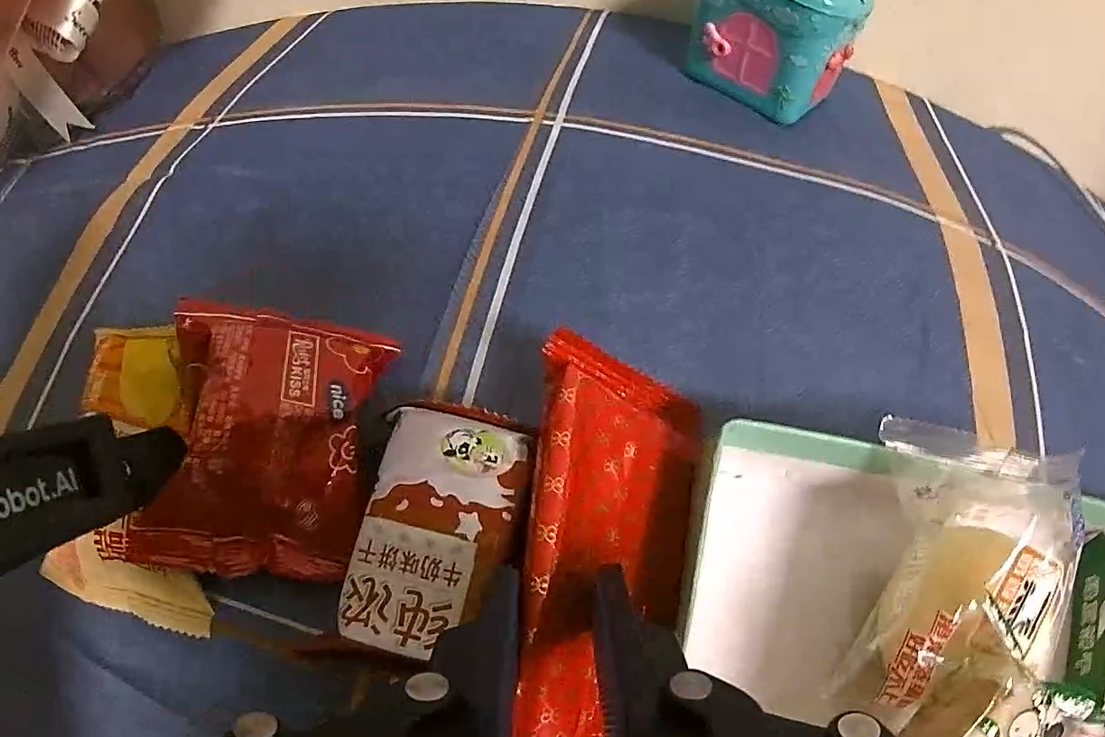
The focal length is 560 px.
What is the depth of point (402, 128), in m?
0.22
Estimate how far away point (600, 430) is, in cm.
13.7
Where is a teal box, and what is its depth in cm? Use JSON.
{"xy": [777, 32], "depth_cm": 19.2}
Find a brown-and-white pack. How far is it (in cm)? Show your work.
Position in the image: (430, 542)
Edges: (365, 513), (510, 553)
Size in pixels = sqrt((510 - 365)^2 + (553 - 513)^2) = 150 px
Physical size ≈ 3.8 cm
Depth = focal length * physical size / size in pixels = 560 * 3.8 / 150 = 14.2 cm
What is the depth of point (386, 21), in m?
0.28
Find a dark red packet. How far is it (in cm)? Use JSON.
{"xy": [263, 452], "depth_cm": 12.8}
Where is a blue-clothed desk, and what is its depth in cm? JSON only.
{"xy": [732, 253], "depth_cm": 19.5}
